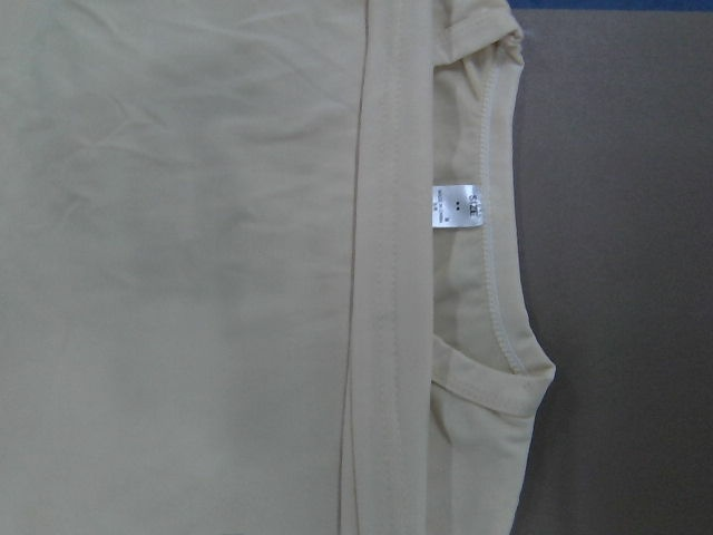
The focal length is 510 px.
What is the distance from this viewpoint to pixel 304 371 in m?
0.240

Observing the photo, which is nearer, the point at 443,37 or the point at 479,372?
the point at 479,372

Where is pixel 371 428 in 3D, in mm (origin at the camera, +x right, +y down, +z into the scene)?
(6, 73, 232)

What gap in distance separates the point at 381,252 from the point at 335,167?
0.157 ft

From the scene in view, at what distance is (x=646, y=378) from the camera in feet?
0.759

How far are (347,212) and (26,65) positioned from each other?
0.625ft

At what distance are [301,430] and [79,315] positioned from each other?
0.120 meters

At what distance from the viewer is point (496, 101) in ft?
0.822

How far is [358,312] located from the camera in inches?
9.47

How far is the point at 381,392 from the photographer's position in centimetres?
23.4

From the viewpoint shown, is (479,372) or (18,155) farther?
(18,155)

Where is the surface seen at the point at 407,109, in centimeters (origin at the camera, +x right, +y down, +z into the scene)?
(2.4, -7.5, 24.8)

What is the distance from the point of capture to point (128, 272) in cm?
24.9

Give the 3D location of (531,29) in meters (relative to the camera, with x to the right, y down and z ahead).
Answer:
(0.088, -0.120, 0.261)

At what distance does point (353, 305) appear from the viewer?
24.2 centimetres

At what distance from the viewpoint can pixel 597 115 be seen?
25.2cm

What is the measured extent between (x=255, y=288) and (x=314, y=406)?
0.204 ft

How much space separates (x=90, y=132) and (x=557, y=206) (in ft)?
0.767

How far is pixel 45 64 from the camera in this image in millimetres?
271

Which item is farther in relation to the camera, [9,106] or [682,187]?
[9,106]

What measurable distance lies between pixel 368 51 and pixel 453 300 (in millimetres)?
130
